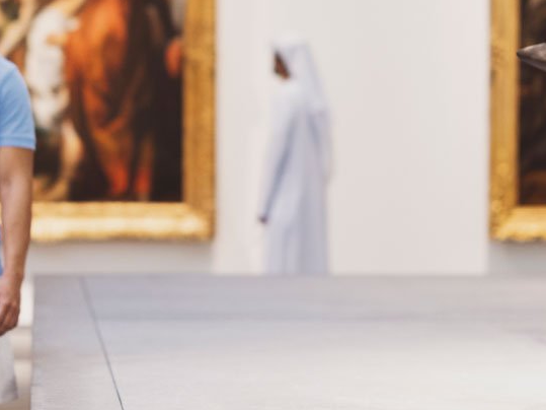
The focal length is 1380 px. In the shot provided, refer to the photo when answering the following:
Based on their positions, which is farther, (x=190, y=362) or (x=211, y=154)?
(x=211, y=154)

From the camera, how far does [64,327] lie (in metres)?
5.31

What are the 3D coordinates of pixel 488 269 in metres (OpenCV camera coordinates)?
(1.57, 0.46, 10.42)

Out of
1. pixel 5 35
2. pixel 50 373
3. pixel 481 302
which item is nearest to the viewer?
pixel 50 373

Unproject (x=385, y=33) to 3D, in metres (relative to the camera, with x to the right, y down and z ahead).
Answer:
(0.82, -1.26, 10.23)

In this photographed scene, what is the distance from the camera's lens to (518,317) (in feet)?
19.5

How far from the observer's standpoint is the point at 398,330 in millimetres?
5491

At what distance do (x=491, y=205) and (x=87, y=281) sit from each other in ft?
13.5

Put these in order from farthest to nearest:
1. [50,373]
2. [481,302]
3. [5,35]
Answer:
[5,35] > [481,302] > [50,373]

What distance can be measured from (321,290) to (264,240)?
2907 millimetres

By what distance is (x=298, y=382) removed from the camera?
4.28m

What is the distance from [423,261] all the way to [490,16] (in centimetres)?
186

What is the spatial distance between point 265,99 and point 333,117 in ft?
1.70

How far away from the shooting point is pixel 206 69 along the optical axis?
1002 centimetres

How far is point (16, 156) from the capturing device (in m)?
4.33

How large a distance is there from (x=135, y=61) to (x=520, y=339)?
5330 mm

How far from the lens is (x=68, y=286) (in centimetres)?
687

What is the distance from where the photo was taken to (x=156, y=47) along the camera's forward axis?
1003 centimetres

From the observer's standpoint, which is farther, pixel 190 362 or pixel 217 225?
pixel 217 225

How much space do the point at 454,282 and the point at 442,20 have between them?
11.4 feet

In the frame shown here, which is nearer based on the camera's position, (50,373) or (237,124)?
(50,373)

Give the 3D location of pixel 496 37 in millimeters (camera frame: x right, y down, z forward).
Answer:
(1626, -1231, 10279)

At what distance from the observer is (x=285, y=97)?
9.17m
